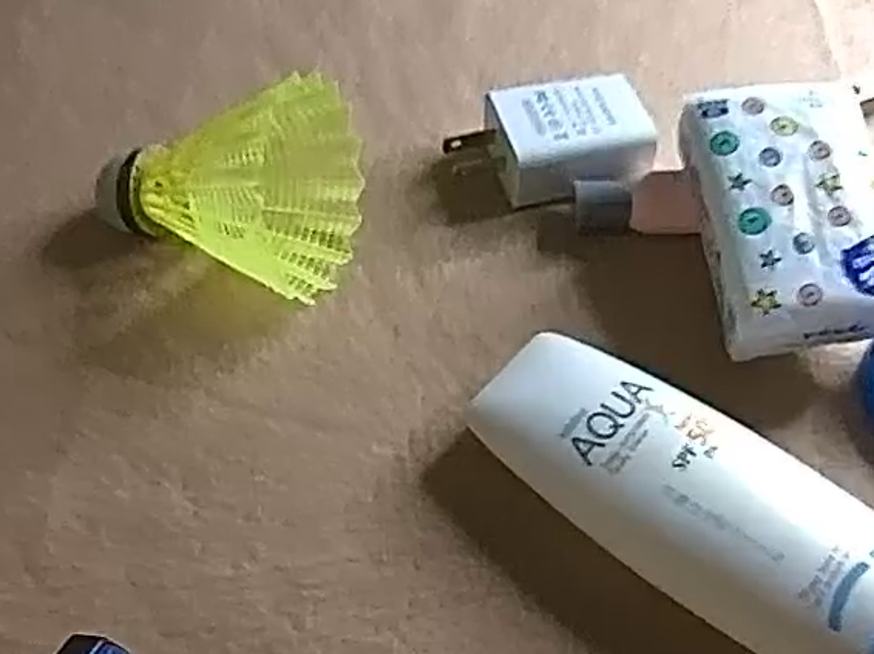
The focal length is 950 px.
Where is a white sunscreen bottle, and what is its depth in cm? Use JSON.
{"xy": [689, 505], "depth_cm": 21.6}
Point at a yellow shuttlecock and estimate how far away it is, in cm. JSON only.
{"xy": [257, 196], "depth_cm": 25.1}
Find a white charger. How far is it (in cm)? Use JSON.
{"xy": [565, 134], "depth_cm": 28.4}
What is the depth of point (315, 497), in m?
0.237
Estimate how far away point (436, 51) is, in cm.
33.4
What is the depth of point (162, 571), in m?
0.222
